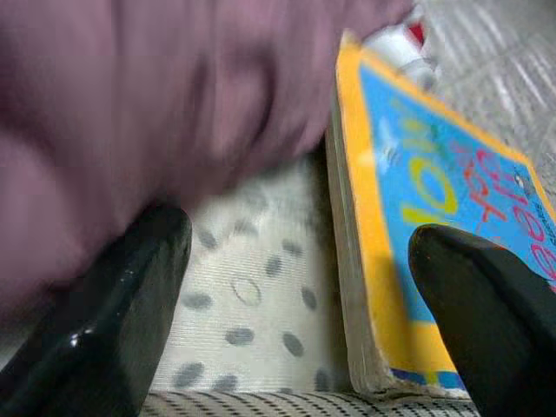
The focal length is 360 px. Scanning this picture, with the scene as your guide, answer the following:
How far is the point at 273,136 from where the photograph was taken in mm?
110

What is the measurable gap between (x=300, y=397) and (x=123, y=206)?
6.7 cm

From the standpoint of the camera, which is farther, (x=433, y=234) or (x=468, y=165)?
(x=468, y=165)

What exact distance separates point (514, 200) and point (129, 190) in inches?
7.88

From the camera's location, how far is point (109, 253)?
0.067 meters

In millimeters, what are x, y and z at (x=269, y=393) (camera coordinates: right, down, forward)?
(-3, 50, 94)

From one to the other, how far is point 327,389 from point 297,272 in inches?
1.43

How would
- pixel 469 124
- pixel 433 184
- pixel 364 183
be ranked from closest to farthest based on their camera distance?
pixel 364 183, pixel 433 184, pixel 469 124

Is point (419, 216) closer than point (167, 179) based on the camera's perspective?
No

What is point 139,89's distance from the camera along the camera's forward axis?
62mm

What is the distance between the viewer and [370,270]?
109 mm

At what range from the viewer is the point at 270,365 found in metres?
0.100

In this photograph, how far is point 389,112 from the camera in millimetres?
164

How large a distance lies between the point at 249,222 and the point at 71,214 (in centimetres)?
6.6

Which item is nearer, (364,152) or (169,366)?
(169,366)

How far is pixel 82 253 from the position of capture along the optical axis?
0.064 m

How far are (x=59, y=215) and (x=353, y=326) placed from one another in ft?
0.268

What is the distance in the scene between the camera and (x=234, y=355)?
0.319 feet

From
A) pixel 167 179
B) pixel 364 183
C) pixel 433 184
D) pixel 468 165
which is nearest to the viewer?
pixel 167 179

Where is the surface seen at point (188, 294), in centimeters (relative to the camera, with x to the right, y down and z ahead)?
(-2.6, 2.5, 10.0)

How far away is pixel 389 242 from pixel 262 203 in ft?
0.151

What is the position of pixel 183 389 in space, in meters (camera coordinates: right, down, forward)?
(-0.024, 0.045, 0.087)

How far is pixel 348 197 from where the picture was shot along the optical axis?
124 mm
